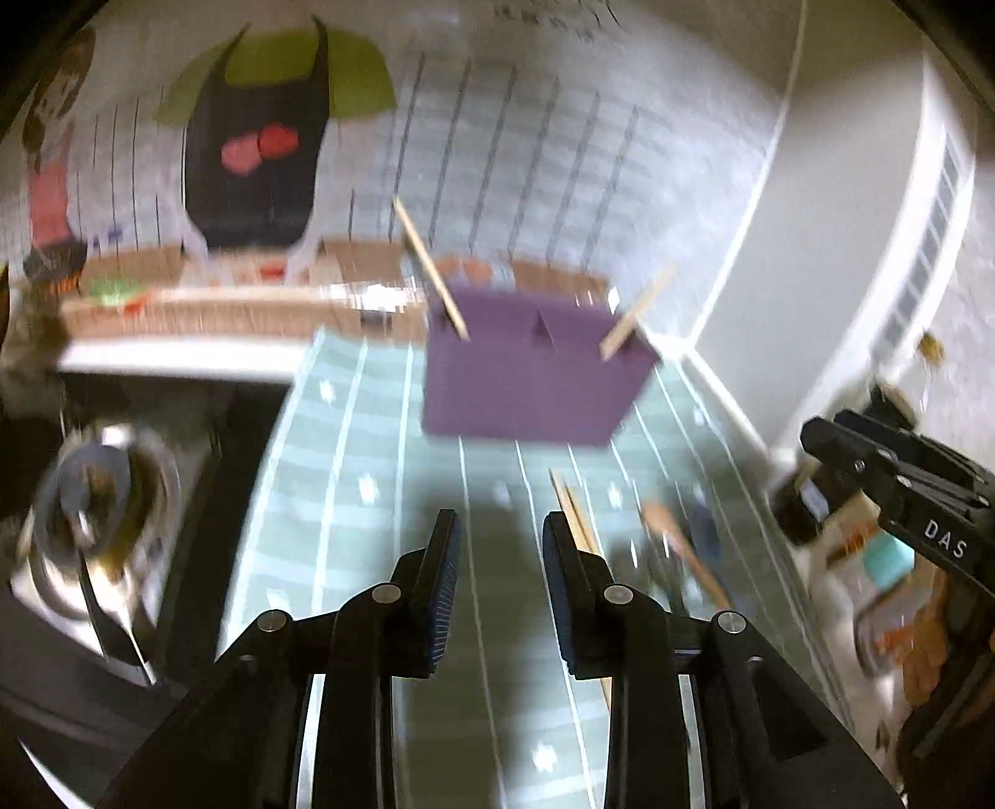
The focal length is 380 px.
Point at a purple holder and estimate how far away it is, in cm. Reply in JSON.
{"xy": [530, 374], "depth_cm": 27.9}
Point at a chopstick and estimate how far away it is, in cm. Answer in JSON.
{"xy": [430, 268], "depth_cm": 29.3}
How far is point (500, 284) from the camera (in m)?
0.383
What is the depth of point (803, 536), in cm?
29.6
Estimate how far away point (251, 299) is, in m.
0.335
